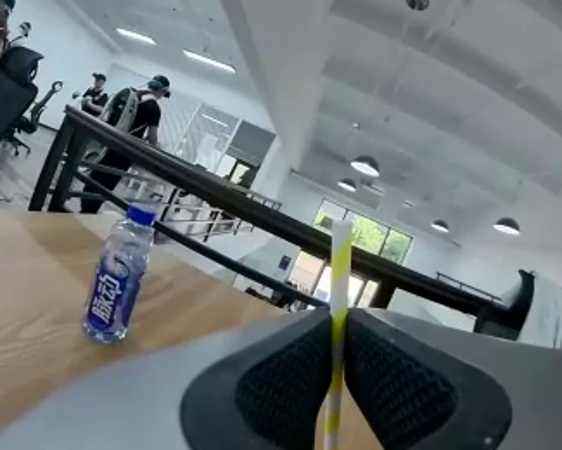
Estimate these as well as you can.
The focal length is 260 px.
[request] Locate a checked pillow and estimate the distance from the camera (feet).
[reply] not in the image
